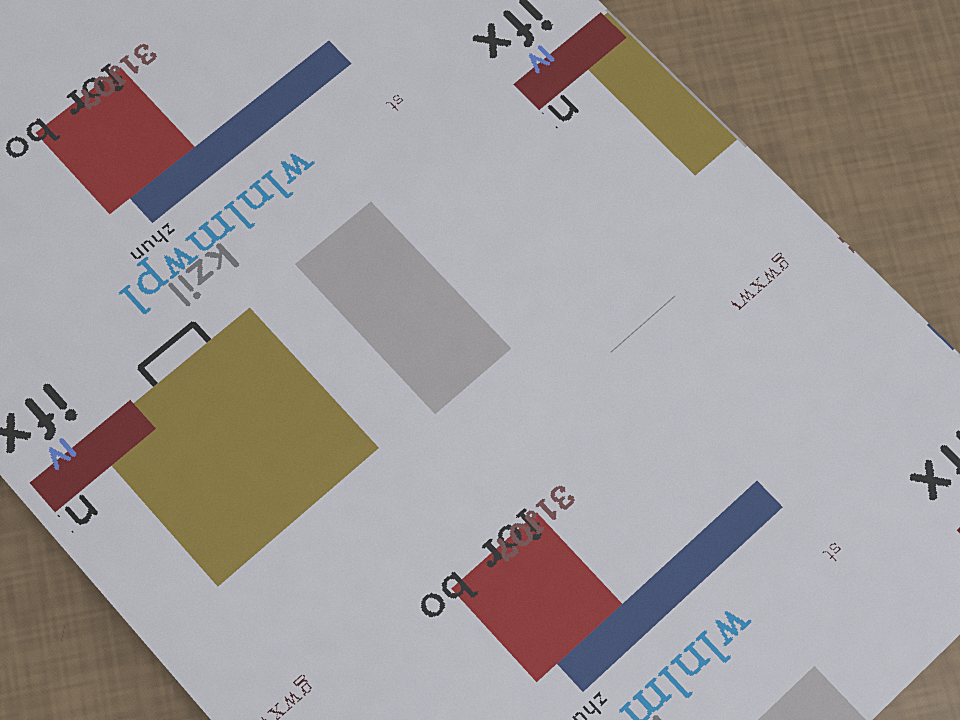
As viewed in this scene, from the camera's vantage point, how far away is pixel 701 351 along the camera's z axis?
421 mm

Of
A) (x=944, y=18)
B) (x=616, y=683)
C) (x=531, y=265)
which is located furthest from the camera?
(x=944, y=18)

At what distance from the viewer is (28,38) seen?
0.44 meters

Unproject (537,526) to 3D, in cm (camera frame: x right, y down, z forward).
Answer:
(1.2, 3.5, 40.9)

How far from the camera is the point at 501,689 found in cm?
39.9

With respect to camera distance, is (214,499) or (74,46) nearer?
(214,499)

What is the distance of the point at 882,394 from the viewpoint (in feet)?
1.38

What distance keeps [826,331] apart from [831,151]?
0.05m

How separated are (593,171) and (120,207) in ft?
0.34

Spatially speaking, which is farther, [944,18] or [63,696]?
[944,18]

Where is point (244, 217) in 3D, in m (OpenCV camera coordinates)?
(-0.052, -0.031, 0.429)

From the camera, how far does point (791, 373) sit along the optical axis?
0.42 meters

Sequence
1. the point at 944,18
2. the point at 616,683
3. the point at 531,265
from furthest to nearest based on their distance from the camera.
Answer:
the point at 944,18 > the point at 531,265 > the point at 616,683

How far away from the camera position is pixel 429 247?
0.43 m

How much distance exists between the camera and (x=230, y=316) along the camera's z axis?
16.60 inches

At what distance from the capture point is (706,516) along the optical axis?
41.0 centimetres

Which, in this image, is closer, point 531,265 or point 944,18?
point 531,265

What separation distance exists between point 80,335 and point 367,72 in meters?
0.09

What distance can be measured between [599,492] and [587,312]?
40 millimetres

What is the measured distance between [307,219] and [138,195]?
0.04 meters

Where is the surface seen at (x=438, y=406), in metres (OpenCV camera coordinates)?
(-0.009, 0.010, 0.416)

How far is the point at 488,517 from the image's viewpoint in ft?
1.34

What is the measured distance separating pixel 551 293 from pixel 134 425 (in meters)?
0.09
